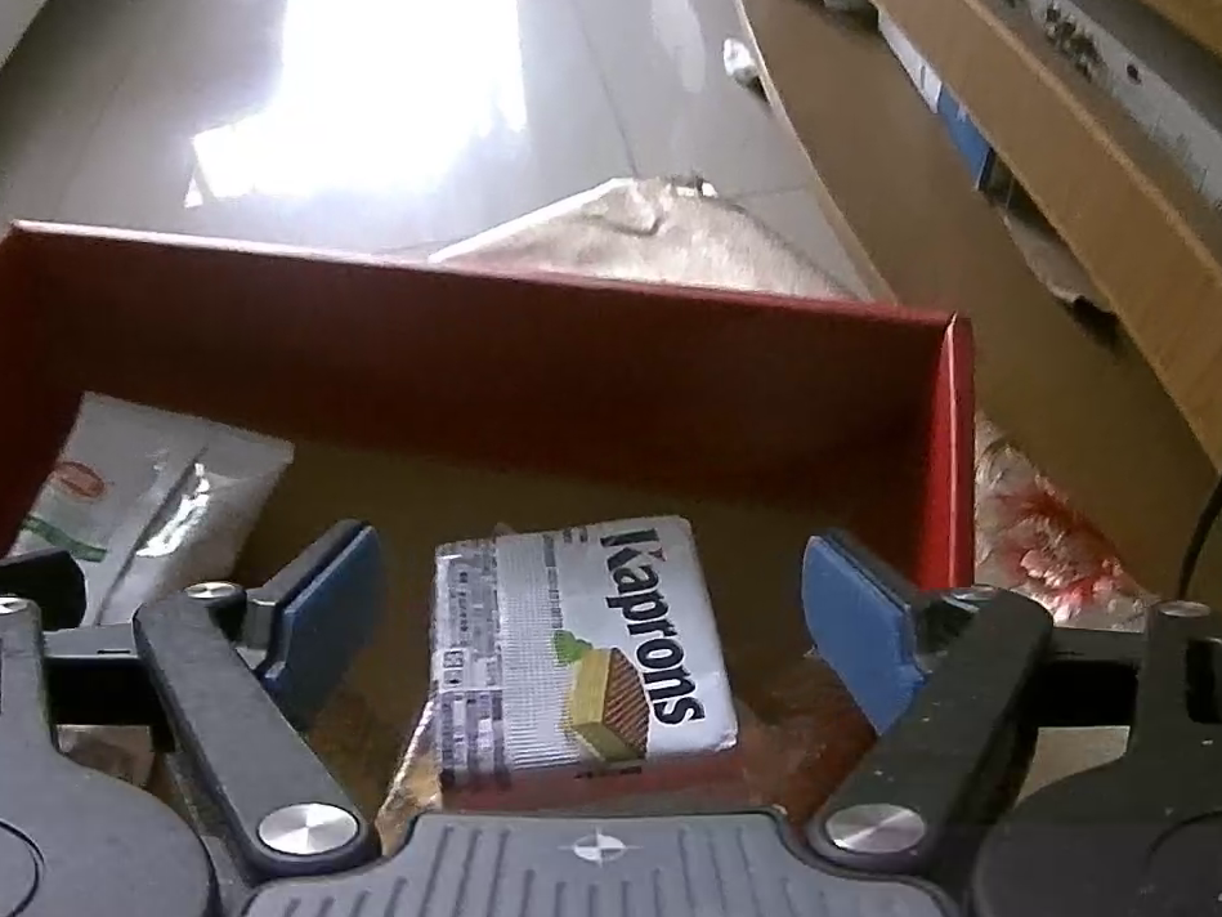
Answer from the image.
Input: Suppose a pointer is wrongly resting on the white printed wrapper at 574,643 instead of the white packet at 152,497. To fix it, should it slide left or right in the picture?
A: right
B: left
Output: B: left
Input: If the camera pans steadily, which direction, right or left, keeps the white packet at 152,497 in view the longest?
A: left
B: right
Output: A: left
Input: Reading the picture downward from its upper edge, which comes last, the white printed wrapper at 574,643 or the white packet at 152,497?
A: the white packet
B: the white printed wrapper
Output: B: the white printed wrapper
